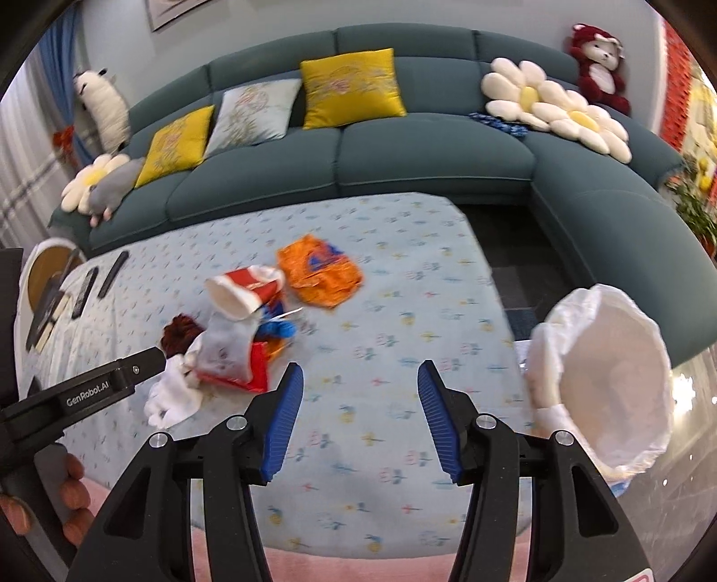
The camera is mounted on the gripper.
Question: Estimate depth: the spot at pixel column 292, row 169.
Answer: Roughly 82.6 cm.

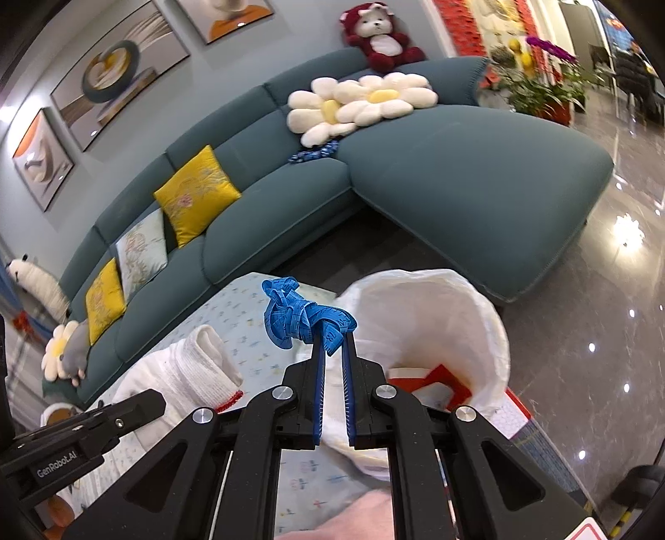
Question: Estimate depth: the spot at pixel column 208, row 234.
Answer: Roughly 108.3 cm.

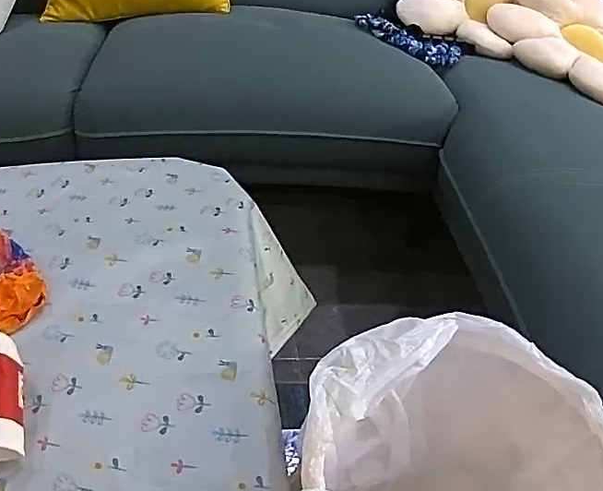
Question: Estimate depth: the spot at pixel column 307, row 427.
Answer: Roughly 34.8 cm.

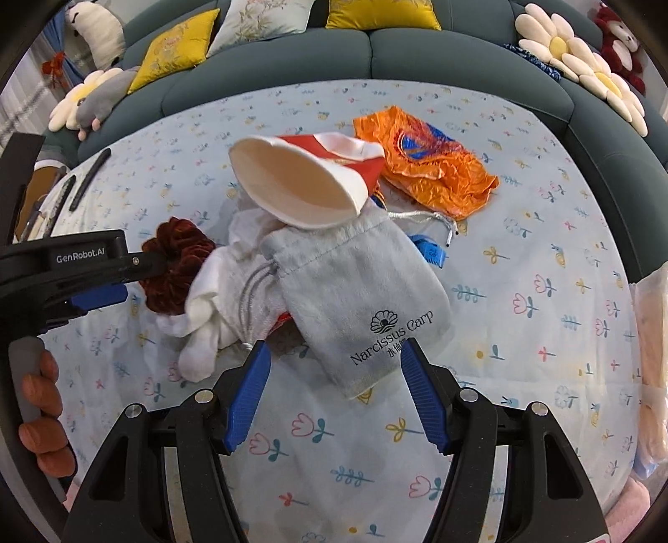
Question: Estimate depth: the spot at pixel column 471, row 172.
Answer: Roughly 18.5 cm.

